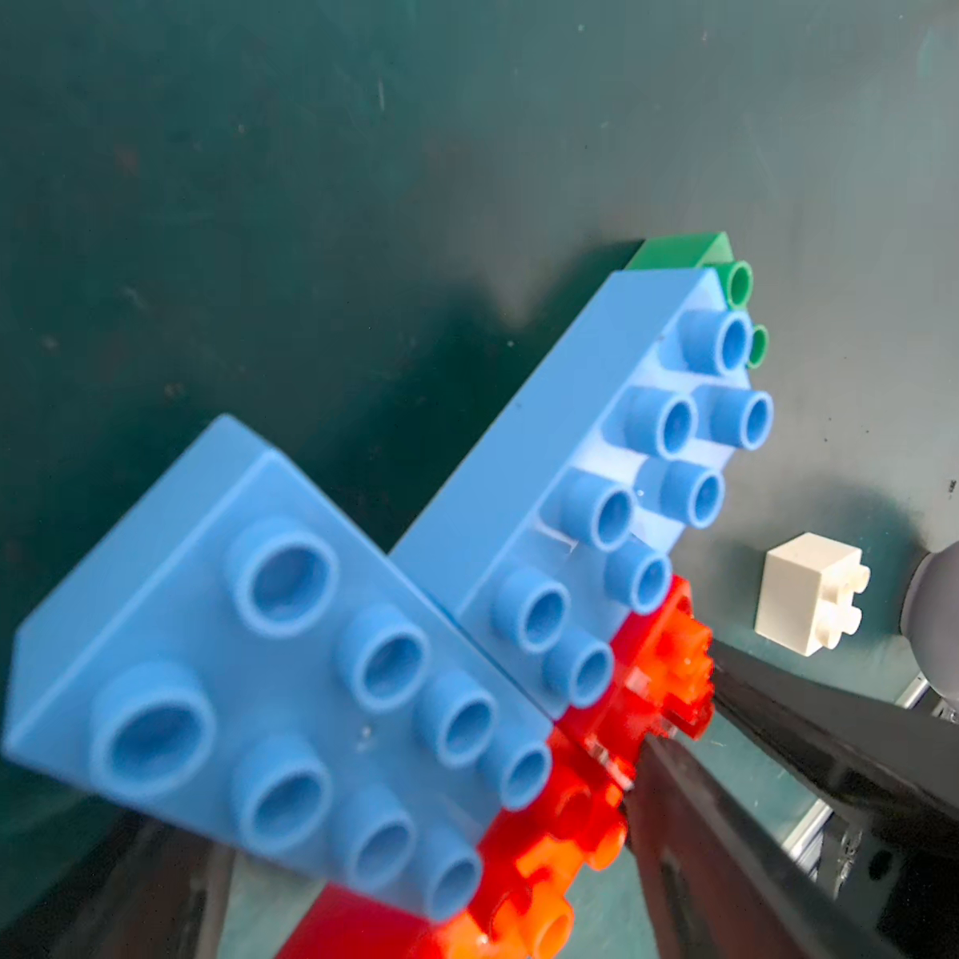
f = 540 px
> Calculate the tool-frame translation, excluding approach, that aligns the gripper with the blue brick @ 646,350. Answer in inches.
Right 1.3 inches, up 2.6 inches
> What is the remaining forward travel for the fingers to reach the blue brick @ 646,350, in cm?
2.2 centimetres
